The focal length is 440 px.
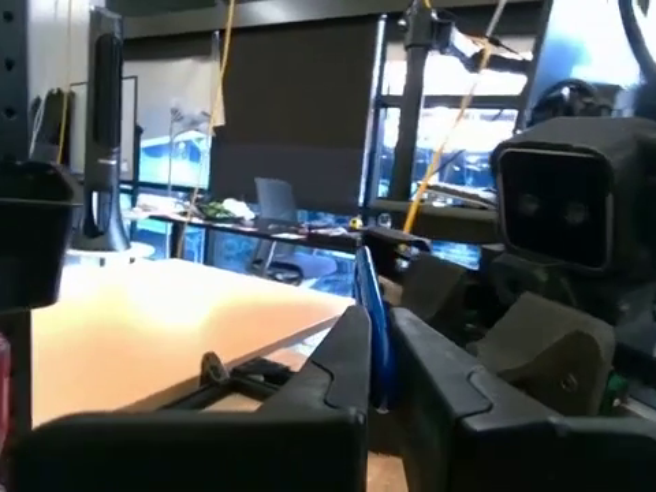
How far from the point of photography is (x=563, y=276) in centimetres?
16.5

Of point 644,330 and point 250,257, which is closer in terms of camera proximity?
point 644,330

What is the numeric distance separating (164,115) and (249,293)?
3265 mm

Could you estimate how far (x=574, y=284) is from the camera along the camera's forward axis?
0.531ft

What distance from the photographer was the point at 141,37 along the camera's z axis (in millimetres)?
4020

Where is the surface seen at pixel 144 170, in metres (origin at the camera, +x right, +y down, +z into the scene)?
(-1.679, -0.692, 4.033)

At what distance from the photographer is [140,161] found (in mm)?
4063

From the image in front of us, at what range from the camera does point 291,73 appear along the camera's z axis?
342.4 cm

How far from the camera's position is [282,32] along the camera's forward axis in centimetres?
344.2

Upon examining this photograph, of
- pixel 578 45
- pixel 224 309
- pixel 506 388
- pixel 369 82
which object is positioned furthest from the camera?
pixel 369 82

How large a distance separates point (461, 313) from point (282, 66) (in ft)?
11.79

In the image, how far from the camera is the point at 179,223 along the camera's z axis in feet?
8.32

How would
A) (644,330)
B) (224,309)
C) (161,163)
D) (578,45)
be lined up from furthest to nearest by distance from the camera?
(161,163), (224,309), (578,45), (644,330)

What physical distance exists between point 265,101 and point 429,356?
3.65m

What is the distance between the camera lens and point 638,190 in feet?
0.48

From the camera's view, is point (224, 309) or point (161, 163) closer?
point (224, 309)

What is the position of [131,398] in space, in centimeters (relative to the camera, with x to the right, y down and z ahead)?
(-25.4, 19.7, 56.7)

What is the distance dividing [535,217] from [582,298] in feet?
0.11

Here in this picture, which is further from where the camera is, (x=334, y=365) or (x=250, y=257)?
(x=250, y=257)

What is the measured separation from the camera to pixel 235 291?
118.7cm

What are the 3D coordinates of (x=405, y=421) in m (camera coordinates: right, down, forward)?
(0.014, 0.032, 0.081)

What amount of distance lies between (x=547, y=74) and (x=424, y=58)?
25.4 centimetres

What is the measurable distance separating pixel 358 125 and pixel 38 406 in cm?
303.9
